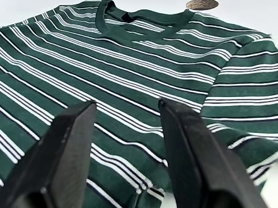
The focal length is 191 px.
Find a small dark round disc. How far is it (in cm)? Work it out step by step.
Pixel: (202, 3)
Edge pixels: (186, 4), (218, 4)
Size in the image = 218 - 186 = 32 px
True size: about 4.9 cm
Depth = focal length * true size / size in the image = 191 * 4.9 / 32 = 29.2 cm
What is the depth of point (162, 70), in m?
0.209
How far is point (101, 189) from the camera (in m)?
0.128
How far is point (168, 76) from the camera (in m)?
0.200
